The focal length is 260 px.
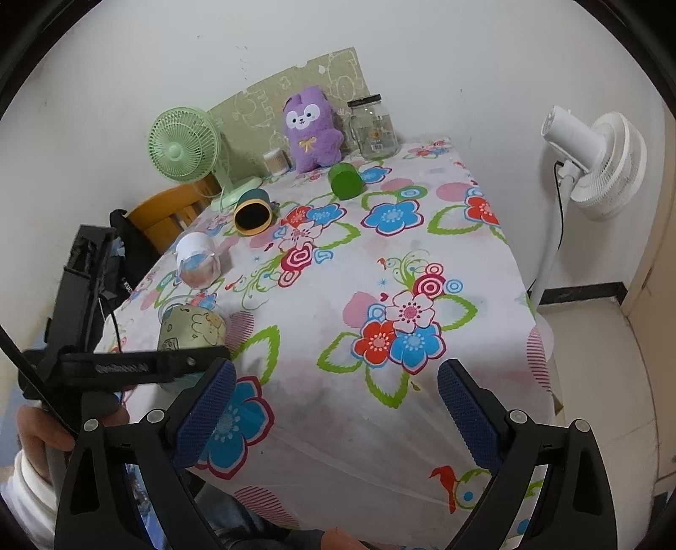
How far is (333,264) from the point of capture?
28.3 cm

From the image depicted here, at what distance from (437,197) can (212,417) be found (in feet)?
1.134

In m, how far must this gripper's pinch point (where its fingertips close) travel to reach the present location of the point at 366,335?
0.075

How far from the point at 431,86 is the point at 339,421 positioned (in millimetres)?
691

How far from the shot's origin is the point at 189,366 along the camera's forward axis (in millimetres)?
148

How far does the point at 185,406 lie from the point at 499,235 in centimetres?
28.9

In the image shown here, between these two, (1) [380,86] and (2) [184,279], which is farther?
(1) [380,86]

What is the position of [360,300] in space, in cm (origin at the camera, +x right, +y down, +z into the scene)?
(2.1, 1.0, 23.0)

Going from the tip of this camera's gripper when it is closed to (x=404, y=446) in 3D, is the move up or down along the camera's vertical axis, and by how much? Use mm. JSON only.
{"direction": "down", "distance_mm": 57}

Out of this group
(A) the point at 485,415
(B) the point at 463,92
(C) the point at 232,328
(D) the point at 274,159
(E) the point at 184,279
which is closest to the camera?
(A) the point at 485,415

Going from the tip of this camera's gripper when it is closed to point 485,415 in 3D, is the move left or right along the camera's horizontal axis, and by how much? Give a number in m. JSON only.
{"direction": "right", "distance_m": 0.048}

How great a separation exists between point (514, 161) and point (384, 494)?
2.528ft

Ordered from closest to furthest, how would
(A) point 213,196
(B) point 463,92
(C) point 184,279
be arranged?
(C) point 184,279
(B) point 463,92
(A) point 213,196

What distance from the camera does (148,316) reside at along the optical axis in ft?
1.190

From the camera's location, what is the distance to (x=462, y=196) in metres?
0.303

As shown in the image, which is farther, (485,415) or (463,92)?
(463,92)

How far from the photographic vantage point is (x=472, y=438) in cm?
7.3

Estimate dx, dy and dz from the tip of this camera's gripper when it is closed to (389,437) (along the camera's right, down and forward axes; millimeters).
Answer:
(31, 54, 9)

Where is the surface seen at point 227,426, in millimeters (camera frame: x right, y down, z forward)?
(-88, 111, 176)

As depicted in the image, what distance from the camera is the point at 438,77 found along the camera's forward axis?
435mm

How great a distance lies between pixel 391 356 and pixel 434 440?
0.069 metres

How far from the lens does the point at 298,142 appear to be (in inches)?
21.65

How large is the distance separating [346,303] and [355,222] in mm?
142

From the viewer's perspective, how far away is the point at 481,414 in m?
0.070

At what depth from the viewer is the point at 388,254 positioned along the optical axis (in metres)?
0.263

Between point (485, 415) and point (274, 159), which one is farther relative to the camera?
point (274, 159)

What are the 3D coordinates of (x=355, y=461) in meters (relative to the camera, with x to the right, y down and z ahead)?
(0.012, 0.105, 0.133)
